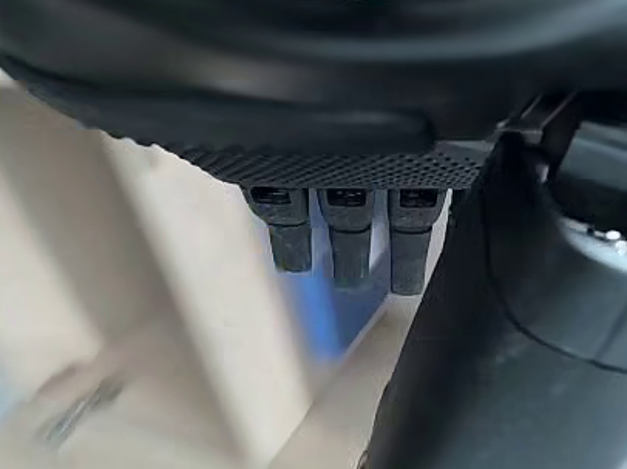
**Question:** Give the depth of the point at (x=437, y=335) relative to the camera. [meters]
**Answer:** about 0.062 m

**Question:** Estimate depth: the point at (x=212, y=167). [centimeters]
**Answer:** about 9.9 cm

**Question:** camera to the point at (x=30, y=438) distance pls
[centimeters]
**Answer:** about 62.9 cm

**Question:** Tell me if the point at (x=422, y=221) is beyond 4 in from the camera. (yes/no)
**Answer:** yes

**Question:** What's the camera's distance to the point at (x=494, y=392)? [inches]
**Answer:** about 2.2 in

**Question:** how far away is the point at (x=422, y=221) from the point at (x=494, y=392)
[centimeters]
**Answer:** about 8.2 cm

